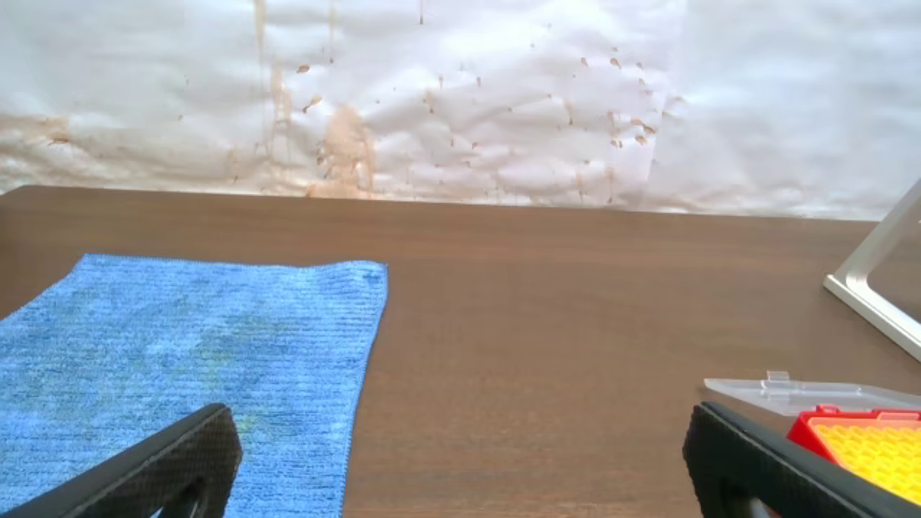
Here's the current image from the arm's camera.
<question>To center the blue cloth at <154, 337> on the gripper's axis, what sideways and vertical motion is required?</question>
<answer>left by 24.4 cm, then down by 13.9 cm</answer>
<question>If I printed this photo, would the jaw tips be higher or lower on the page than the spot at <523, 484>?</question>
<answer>higher</answer>
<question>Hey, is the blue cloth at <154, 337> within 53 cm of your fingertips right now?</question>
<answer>yes</answer>
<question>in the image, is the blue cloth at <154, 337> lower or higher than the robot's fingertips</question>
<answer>higher</answer>
